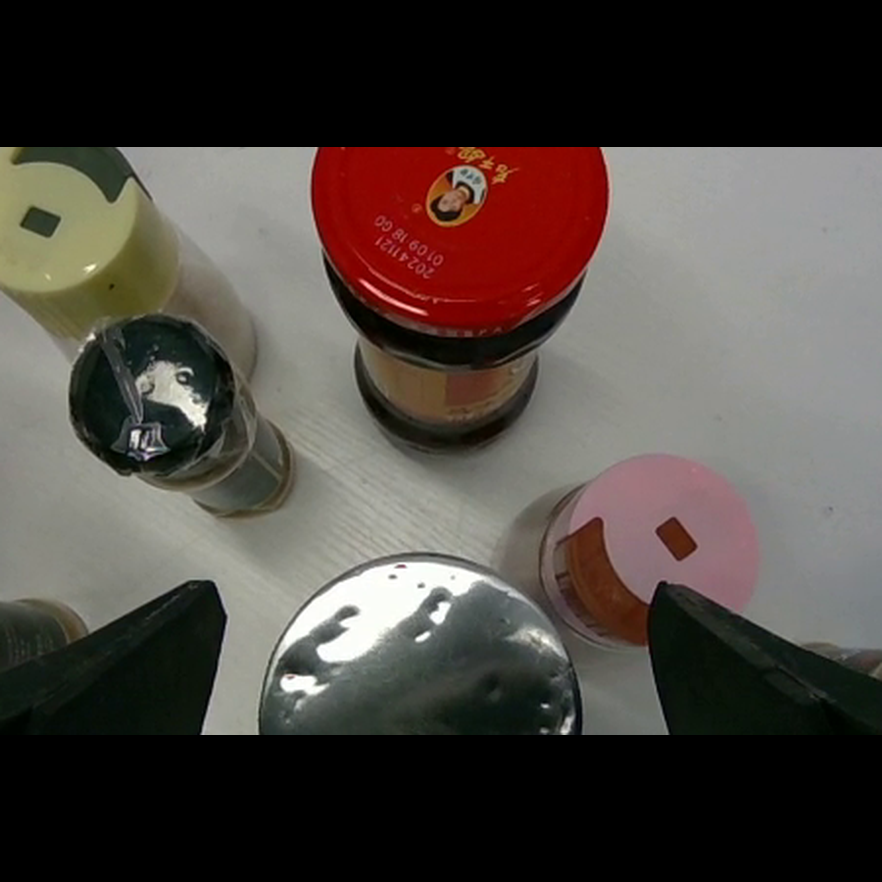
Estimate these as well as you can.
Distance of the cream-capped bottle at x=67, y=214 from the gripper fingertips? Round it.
5 inches
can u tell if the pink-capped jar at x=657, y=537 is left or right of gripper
right
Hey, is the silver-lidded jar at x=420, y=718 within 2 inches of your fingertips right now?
yes
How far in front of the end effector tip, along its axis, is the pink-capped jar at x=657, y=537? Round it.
1 inch
